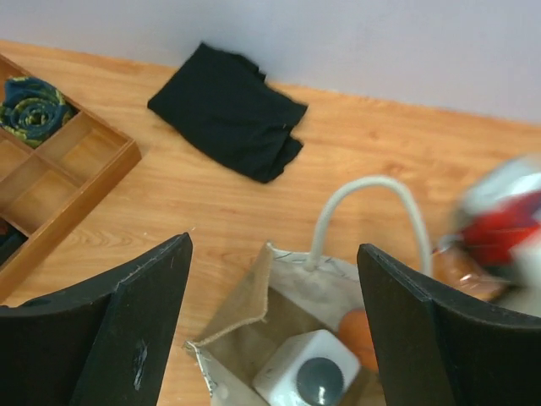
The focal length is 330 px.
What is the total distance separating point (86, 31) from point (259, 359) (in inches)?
21.99

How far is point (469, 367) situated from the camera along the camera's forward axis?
0.207 feet

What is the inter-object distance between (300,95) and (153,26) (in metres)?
0.262

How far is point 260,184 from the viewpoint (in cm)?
51.1

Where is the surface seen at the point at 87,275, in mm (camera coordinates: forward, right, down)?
(421, -242, 89)

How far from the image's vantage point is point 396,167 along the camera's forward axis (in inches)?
22.12

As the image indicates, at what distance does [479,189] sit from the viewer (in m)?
0.126

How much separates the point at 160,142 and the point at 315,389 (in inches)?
16.32

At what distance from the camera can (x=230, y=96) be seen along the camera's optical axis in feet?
1.670

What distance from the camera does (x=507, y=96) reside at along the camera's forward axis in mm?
595

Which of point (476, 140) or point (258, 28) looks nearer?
point (258, 28)

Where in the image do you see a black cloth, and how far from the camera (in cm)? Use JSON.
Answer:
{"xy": [228, 111], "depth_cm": 50.2}

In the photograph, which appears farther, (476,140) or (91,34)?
(476,140)

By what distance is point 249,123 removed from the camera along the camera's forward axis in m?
0.503

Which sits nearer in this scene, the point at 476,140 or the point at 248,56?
the point at 248,56

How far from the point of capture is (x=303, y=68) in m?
0.565

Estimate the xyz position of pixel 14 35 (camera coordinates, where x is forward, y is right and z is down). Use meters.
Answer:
(0.536, -0.428, -0.280)

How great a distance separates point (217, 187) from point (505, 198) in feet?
1.364
